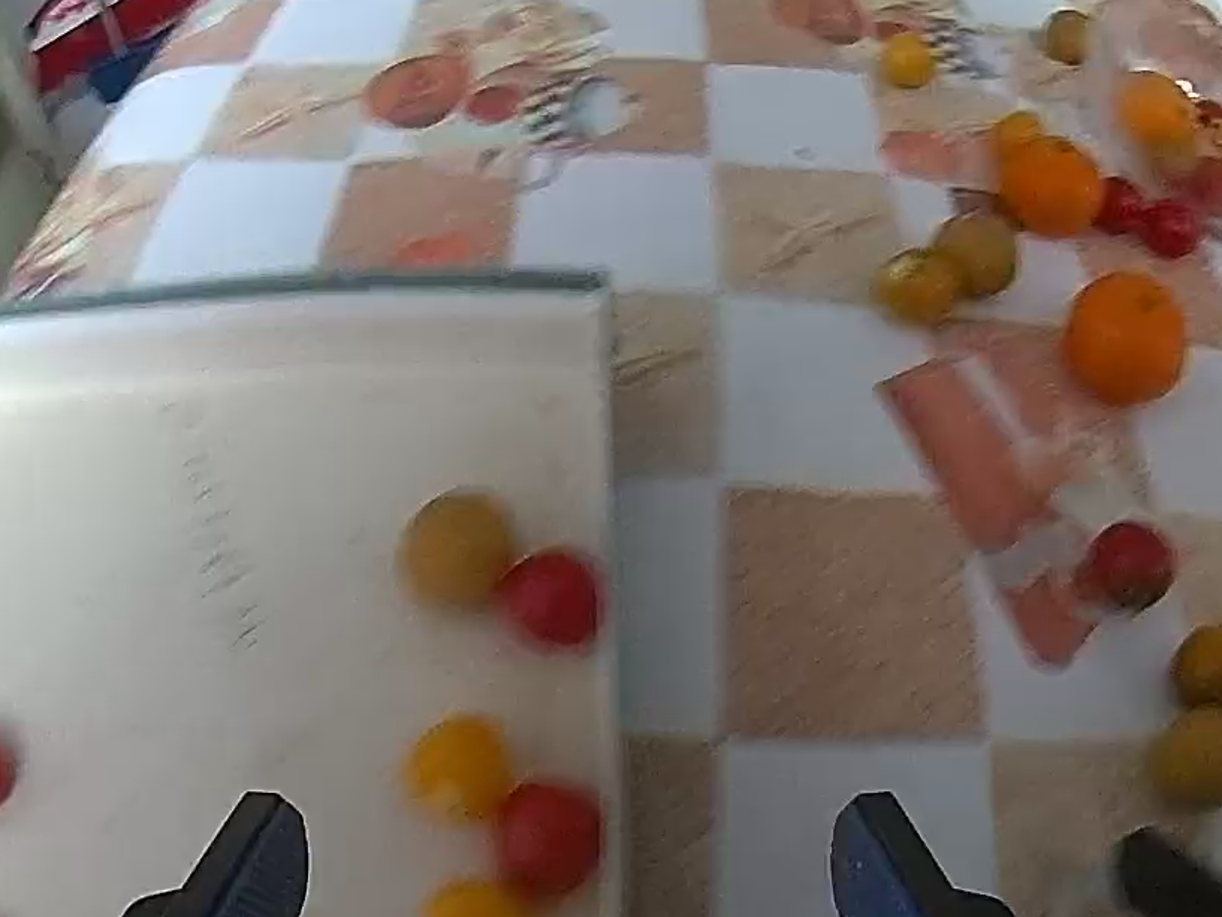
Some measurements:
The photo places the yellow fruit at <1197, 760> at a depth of 17.3 centimetres.
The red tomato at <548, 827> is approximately 2.1 centimetres in width.
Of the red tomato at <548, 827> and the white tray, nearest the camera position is the red tomato.
